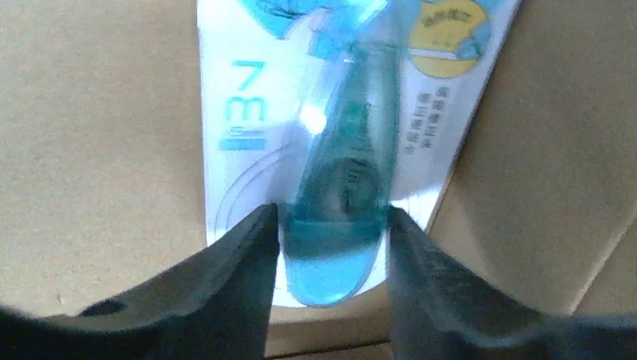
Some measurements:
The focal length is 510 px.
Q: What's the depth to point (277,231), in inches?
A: about 5.5 in
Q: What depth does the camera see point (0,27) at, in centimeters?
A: about 11.3 cm
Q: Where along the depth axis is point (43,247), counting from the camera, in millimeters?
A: about 150 mm
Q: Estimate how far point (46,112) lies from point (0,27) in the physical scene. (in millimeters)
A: about 22 mm
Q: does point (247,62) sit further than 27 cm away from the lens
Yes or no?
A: no
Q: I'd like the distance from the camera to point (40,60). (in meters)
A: about 0.119 m
